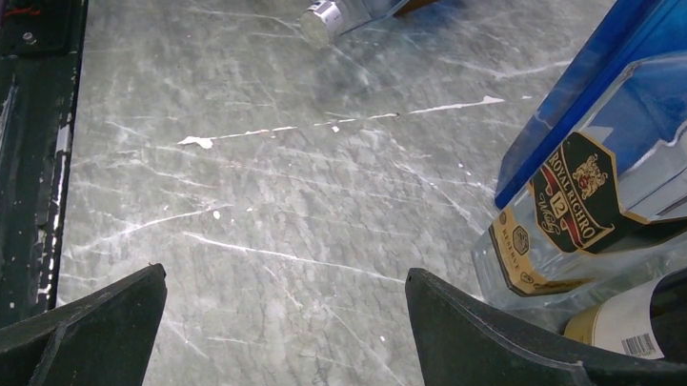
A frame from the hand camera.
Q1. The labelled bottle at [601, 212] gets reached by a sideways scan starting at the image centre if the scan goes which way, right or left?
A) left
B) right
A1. B

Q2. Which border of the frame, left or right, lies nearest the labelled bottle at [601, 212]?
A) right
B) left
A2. A

